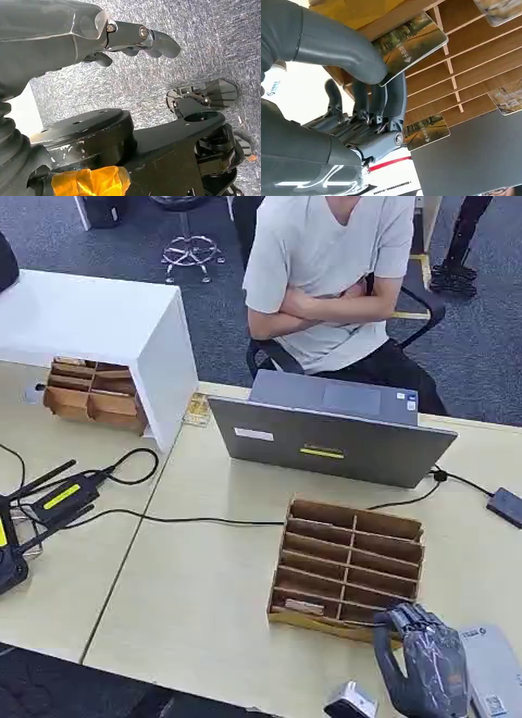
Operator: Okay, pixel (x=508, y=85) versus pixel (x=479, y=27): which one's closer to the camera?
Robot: pixel (x=479, y=27)
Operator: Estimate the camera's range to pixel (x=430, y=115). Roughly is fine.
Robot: around 218mm
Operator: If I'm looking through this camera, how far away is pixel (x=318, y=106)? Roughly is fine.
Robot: around 375mm
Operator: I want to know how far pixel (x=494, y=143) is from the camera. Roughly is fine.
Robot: around 308mm
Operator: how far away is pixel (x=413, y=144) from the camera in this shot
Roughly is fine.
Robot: around 212mm
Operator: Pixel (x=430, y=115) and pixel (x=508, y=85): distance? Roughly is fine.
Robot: around 91mm
